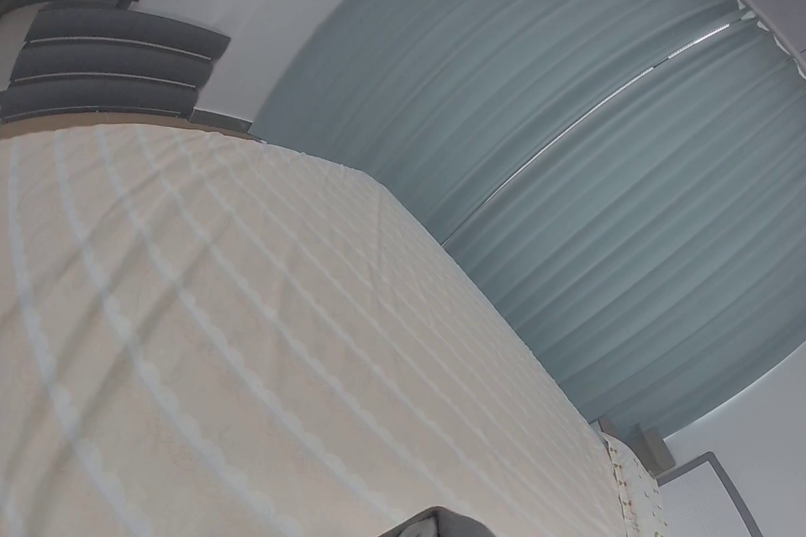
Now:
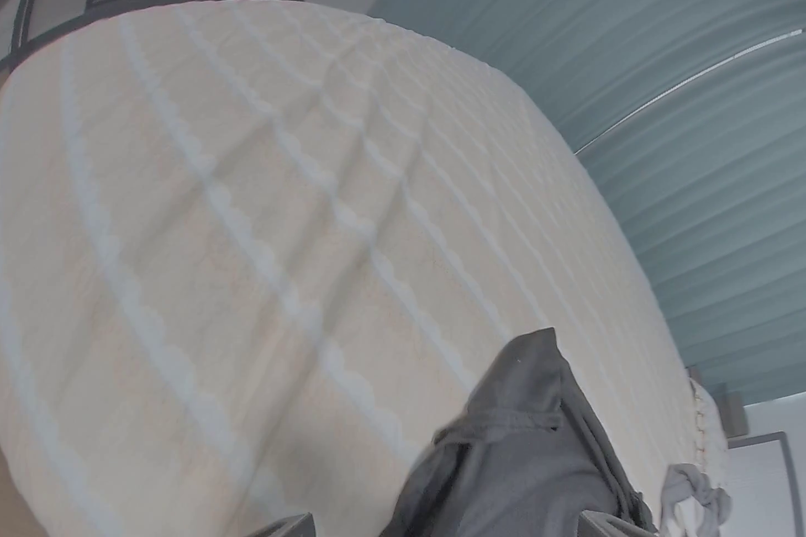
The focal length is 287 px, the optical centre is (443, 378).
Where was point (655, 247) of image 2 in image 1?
[539, 314]
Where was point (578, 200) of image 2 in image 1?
[431, 290]
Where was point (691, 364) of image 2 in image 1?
[598, 417]
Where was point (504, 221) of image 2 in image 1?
[287, 349]
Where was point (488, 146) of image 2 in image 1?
[294, 258]
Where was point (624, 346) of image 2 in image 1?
[491, 443]
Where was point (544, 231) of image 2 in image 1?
[359, 343]
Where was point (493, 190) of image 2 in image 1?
[280, 314]
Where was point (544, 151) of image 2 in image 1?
[392, 245]
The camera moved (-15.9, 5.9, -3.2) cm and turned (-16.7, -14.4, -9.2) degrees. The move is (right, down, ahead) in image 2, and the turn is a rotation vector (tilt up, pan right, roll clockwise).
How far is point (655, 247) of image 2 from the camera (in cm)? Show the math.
Same point in image 1: (539, 314)
Lens distortion: too large to triangulate
Depth ≈ 114.4 cm
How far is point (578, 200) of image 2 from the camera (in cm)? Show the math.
Same point in image 1: (431, 290)
Lens distortion: too large to triangulate
Depth ≈ 61.7 cm
